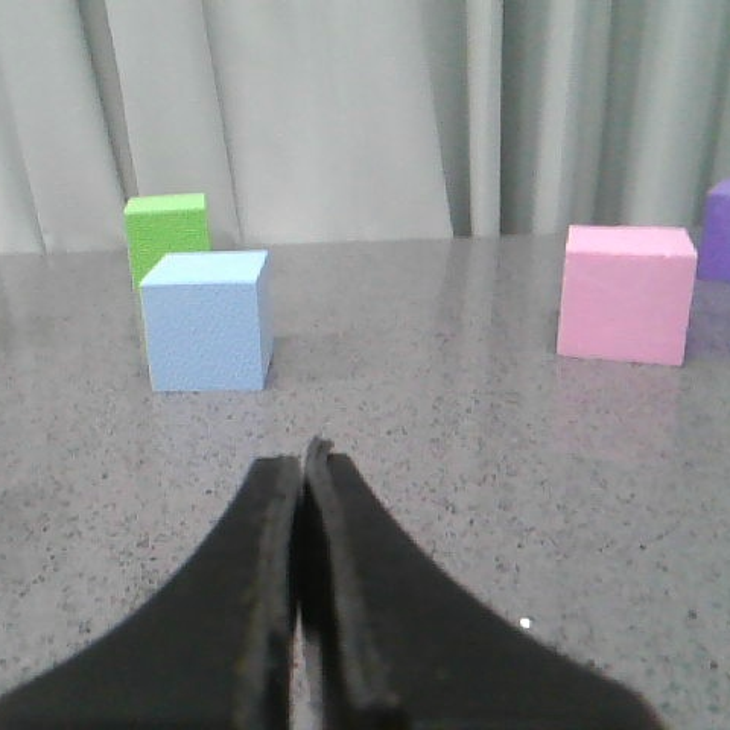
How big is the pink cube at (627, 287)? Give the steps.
Physical size ~ 7.8 cm
Edge pixels: (621, 359), (633, 227)
Size in the image = sqrt((633 - 621)**2 + (359 - 227)**2) = 133 px
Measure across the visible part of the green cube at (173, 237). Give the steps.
Physical size ~ 5.9 cm
Edge pixels: (129, 243), (208, 234)
Size in the image = sqrt((208 - 129)**2 + (243 - 234)**2) = 80 px
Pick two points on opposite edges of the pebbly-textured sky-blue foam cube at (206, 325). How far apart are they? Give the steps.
Physical size ~ 7.9 cm
Edge pixels: (204, 253), (208, 390)
Size in the image = sqrt((208 - 204)**2 + (390 - 253)**2) = 137 px
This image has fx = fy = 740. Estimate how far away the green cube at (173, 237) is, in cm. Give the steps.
Distance = focal length * physical size / size in the image = 740 * 5.9 / 80 = 54.6 cm
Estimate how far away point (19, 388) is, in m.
0.411
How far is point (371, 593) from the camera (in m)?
0.072
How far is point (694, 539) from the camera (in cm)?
26.3
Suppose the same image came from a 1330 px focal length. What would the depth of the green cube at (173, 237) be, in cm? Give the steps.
Distance = focal length * physical size / size in the image = 1330 * 5.9 / 80 = 98.1 cm
